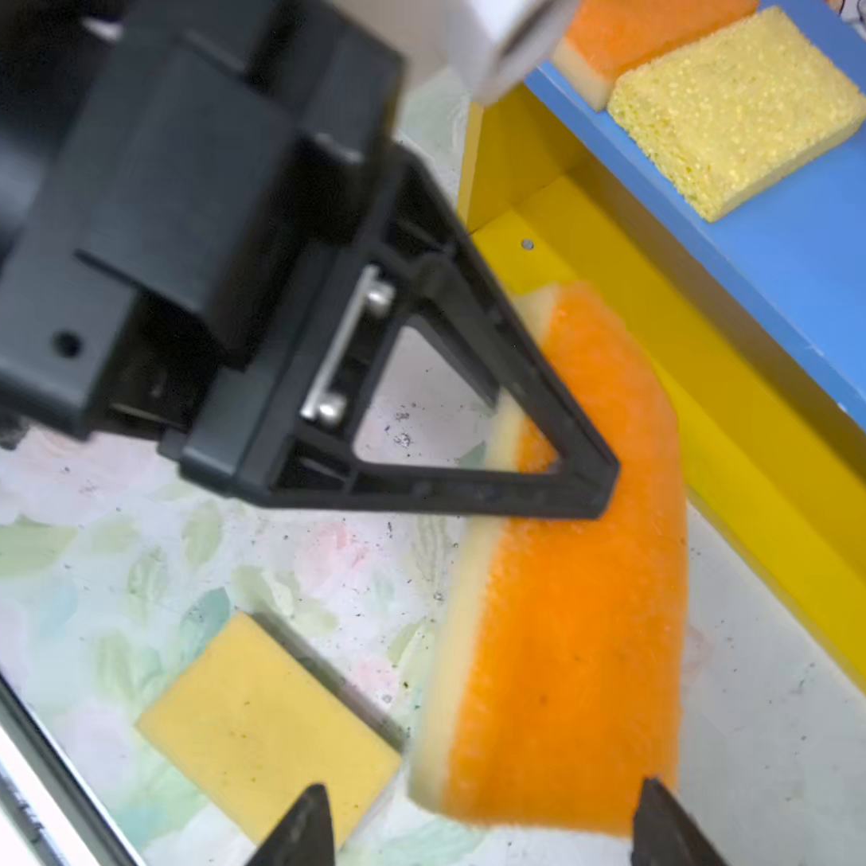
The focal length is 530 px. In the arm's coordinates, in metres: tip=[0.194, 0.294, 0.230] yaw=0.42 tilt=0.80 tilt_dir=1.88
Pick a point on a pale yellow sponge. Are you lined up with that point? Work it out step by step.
Pale yellow sponge: pixel (745, 104)
Going straight down, the gripper lands at: (471, 799)
Error right in the picture ≈ 0.138 m
Error up in the picture ≈ 0.270 m
Picture right, in the arm's axes = (cos(yaw), sin(yaw)) = (cos(0.42), sin(0.42)) = (0.913, 0.408)
Picture up, in the arm's axes = (-sin(yaw), cos(yaw)) = (-0.408, 0.913)
Move = error right × picture right + error up × picture up = 0.138 × (0.913, 0.408) + 0.270 × (-0.408, 0.913) = (0.016, 0.303) m
Target = tip + move = (0.194, 0.294) + (0.016, 0.303) = (0.210, 0.597) m
Length of the move = √(0.016² + 0.303²) = 0.303 m
Lined up (within 0.02 m)? 0.303 ≥ 0.02, so no
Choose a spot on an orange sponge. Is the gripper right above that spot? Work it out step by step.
Orange sponge: pixel (548, 731)
Going straight down, the gripper lands at: (471, 799)
Error right in the picture ≈ 0.017 m
Error up in the picture ≈ 0.011 m
Picture right, in the arm's axes = (cos(yaw), sin(yaw)) = (cos(0.42), sin(0.42)) = (0.913, 0.408)
Picture up, in the arm's axes = (-sin(yaw), cos(yaw)) = (-0.408, 0.913)
Move = error right × picture right + error up × picture up = 0.017 × (0.913, 0.408) + 0.011 × (-0.408, 0.913) = (0.011, 0.017) m
Target = tip + move = (0.194, 0.294) + (0.011, 0.017) = (0.205, 0.311) m
Length of the move = √(0.011² + 0.017²) = 0.02025 m
Lined up (within 0.02 m)? 0.02025 ≥ 0.02, so no
